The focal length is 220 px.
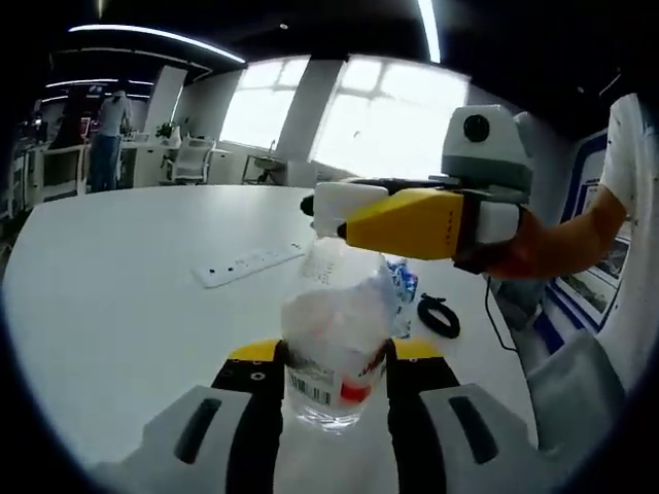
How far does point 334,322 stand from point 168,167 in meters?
3.082

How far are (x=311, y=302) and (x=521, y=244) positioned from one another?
0.170 meters

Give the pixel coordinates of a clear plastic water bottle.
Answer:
[334, 328]

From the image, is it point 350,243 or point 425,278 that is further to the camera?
point 425,278

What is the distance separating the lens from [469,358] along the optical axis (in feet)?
0.954

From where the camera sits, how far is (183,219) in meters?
0.437

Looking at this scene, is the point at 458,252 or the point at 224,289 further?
the point at 224,289

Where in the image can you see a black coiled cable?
(438,314)

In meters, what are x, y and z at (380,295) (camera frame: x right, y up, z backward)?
(0.020, -0.022, -0.092)

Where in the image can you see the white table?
[113, 308]

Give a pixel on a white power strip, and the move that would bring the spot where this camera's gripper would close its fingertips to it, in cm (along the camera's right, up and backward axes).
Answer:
[250, 262], offset (-15.5, 1.7, -25.7)

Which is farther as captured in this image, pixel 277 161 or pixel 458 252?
pixel 277 161

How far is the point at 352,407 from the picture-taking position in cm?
10.0

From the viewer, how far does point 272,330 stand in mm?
251

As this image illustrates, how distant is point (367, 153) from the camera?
99.20 inches

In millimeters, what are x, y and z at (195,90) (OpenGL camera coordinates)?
(-3802, 4190, -3788)

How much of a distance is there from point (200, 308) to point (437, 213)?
0.283 metres

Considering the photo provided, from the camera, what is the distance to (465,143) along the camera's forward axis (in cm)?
13.2

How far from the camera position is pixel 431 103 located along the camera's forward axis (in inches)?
78.68

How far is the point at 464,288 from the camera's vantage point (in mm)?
613

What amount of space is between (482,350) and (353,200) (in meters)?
0.433
